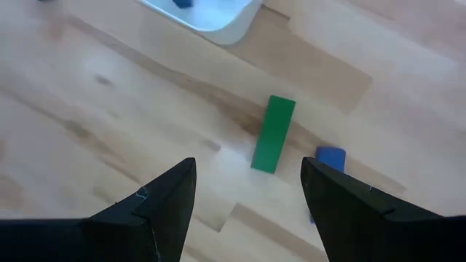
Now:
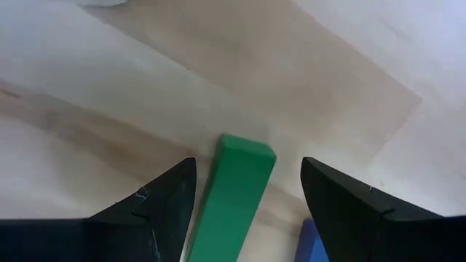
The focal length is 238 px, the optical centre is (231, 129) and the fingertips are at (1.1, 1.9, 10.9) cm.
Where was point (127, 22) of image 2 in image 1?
[238, 51]
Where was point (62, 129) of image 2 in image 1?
[215, 102]
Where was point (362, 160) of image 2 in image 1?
[343, 111]
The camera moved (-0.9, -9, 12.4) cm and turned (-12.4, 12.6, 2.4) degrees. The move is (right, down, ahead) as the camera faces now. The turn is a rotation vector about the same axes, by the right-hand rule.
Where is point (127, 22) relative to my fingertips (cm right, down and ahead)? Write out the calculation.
Match in image 1: (238, 51)
Lens distortion: small
Corrected for the turn = (238, 51) rotated by (12.4, -12.6, -2.4) degrees = (178, -13)
Disparity in x = 178 - 127 = 51 px
Pixels from centre = 178 - 231 = -53 px
Depth = (focal length * move right - pixels from centre * move ahead) / disparity = (238 * (-0.9) - (-53) * 12.4) / 51 = (-214.2 - (-657.2)) / 51 = 443 / 51 = 8.7 cm
Right of the camera = (x - centre x) * depth / focal length = (127 - 231) * 8.7 / 238 = -3.8 cm
Down from the camera = (y - centre y) * depth / focal length = (22 - 129) * 8.7 / 238 = -3.9 cm
From the fingertips = (right, down, depth) - fingertips = (-3.8, -3.9, 8.7) - (1.1, 1.9, 10.9) = (-4.9, -5.8, -2.2) cm
Is that point where the fingertips would close? no
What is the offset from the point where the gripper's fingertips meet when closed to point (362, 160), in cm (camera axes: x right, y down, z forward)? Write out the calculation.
Match in image 1: (343, 111)
Lens distortion: small
Corrected for the turn = (343, 111) rotated by (12.4, -12.6, -2.4) degrees = (285, 57)
Disparity in y = 57 - 160 = -103 px
Pixels from centre = 57 - 129 = -72 px
Depth = (focal length * move down - pixels from centre * move ahead) / disparity = (238 * (-9) - (-72) * 12.4) / (-103) = (-2142 - (-892.8)) / (-103) = -1249.2 / (-103) = 12.1 cm
Right of the camera = (x - centre x) * depth / focal length = (362 - 231) * 12.1 / 238 = 6.7 cm
Down from the camera = (y - centre y) * depth / focal length = (160 - 129) * 12.1 / 238 = 1.6 cm
From the fingertips = (right, down, depth) - fingertips = (6.7, 1.6, 12.1) - (1.1, 1.9, 10.9) = (5.6, -0.3, 1.2) cm
Is that point where the fingertips would close? no
